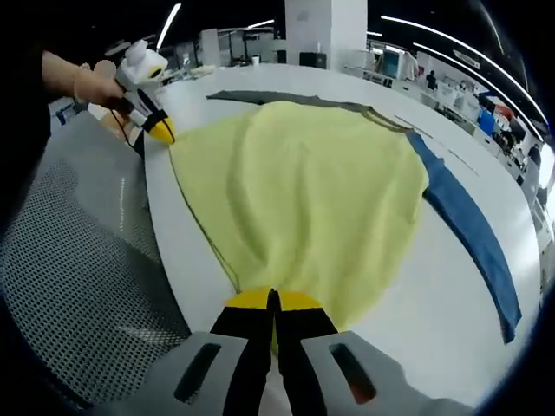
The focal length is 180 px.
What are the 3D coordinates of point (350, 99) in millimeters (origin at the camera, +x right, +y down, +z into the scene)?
(225, -320, 433)

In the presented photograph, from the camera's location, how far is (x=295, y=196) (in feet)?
0.571

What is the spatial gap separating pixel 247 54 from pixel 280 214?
6549mm

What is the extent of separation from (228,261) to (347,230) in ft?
0.326

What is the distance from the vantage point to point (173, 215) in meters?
0.171

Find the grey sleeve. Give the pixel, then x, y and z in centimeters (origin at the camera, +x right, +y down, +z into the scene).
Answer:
[260,97], at (-3.5, -29.6, 42.4)

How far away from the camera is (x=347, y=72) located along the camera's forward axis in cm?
217.2

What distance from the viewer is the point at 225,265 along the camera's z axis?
134 mm

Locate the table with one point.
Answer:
(434,321)

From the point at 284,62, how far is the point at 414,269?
12.702ft

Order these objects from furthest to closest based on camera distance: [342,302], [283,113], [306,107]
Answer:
[306,107], [283,113], [342,302]

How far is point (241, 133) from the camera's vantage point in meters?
0.266

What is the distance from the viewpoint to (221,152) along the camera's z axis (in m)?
0.236

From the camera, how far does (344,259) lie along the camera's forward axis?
0.127 m

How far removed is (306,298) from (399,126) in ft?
1.335

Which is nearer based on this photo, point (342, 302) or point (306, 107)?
point (342, 302)

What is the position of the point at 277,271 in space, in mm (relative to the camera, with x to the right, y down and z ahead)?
(3, 44, 123)

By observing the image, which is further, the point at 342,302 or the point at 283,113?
the point at 283,113

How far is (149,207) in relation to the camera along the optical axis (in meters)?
0.182
